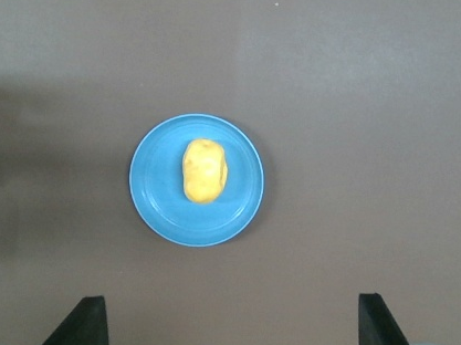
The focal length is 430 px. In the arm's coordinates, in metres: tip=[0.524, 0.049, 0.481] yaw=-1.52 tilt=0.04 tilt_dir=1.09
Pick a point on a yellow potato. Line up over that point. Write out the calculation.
Yellow potato: at (206, 169)
Where the gripper would land: (263, 156)
Offset right in the image: about -0.079 m
Offset up in the image: about -0.013 m
Image right, in the arm's axes = (cos(yaw), sin(yaw)) = (cos(-1.52), sin(-1.52)) = (0.051, -0.999)
Image up, in the arm's axes = (-sin(yaw), cos(yaw)) = (0.999, 0.051)
Move = offset right * image right + offset up * image up = -0.079 * (0.051, -0.999) + (-0.013) * (0.999, 0.051) = (-0.017, 0.078) m
New position = tip + move = (0.524, 0.049) + (-0.017, 0.078) = (0.507, 0.127) m
Length of the move = sqrt((-0.017)^2 + 0.078^2) = 0.080 m
Lined up to begin with (within 0.02 m)? 0.080 >= 0.02, so no
